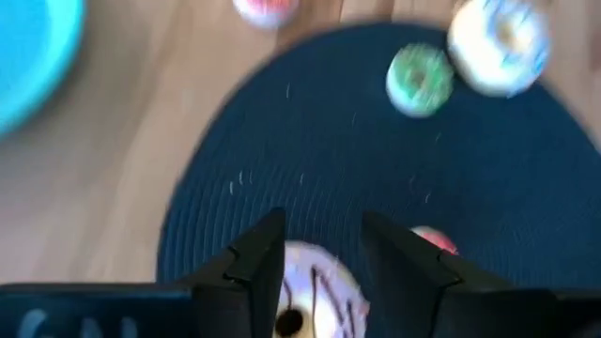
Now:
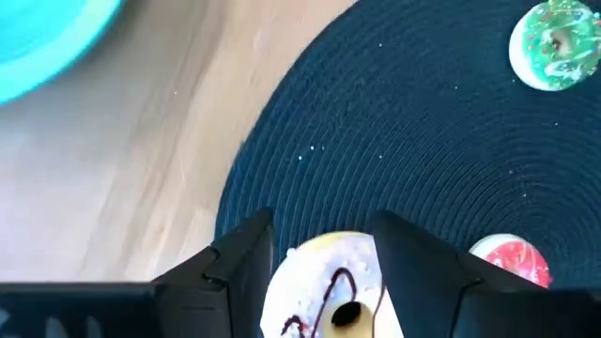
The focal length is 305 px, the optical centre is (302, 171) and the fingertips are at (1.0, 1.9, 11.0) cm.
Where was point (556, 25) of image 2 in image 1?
[416, 65]
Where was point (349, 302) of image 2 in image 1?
[287, 311]
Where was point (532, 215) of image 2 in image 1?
[439, 210]
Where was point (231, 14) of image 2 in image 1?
[161, 76]
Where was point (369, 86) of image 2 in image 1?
[284, 123]
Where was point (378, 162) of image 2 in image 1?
[300, 186]
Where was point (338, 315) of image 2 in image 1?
[280, 325]
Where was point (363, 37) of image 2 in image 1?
[277, 86]
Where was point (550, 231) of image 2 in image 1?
[456, 222]
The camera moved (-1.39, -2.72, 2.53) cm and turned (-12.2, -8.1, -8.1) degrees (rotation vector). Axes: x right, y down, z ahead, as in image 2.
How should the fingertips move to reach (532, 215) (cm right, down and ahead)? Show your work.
Match in image 1: (439, 210)
Lens distortion: small
With the camera's turn undone = (439, 210) rotated by (12.2, 8.1, 8.1) degrees = (490, 169)
Shift in y = 169 - 215 = -46 px
Pixels from centre = 169 - 171 = -2 px
Depth = (focal length × move down - pixels from centre × move ahead) / shift = (305 × (-2.72) - (-2) × 2.53) / (-46) = (-829.6 - (-5.06)) / (-46) = -824.54 / (-46) = 17.9 cm
Right of the camera ≈ 13.7 cm
Down from the camera ≈ 2.6 cm
Offset = (right, down, depth) - fingertips = (13.7, 2.6, 17.9) - (1.0, 1.9, 11.0) = (12.7, 0.7, 6.9) cm
Is that point where the fingertips would close? no
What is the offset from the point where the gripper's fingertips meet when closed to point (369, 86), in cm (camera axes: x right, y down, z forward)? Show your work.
Match in image 1: (284, 123)
Lens distortion: small
With the camera's turn undone = (284, 123) rotated by (12.2, 8.1, 8.1) degrees = (340, 54)
Shift in y = 54 - 86 = -32 px
Pixels from centre = 54 - 171 = -117 px
Depth = (focal length × move down - pixels from centre × move ahead) / shift = (305 × (-2.72) - (-117) × 2.53) / (-32) = (-829.6 - (-296.01)) / (-32) = -533.59 / (-32) = 16.7 cm
Right of the camera = (x - centre x) × depth / focal length = (369 - 302) × 16.7 / 305 = 3.7 cm
Down from the camera = (y - centre y) × depth / focal length = (86 - 171) × 16.7 / 305 = -4.7 cm
Offset = (right, down, depth) - fingertips = (3.7, -4.7, 16.7) - (1.0, 1.9, 11.0) = (2.7, -6.6, 5.7) cm
Is that point where the fingertips would close? no
